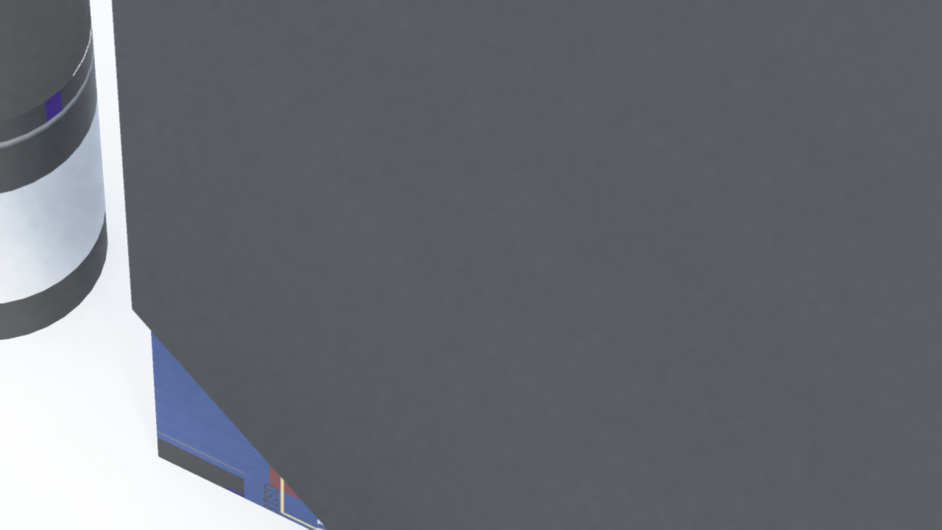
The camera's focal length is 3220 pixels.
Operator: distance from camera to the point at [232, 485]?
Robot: 72.1 cm.
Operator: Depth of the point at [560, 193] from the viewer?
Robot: 42.0 cm.
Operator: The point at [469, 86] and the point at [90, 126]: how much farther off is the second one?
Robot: 28.5 cm.
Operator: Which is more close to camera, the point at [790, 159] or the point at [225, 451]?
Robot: The point at [790, 159].
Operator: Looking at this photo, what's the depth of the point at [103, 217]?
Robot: 74.6 cm.
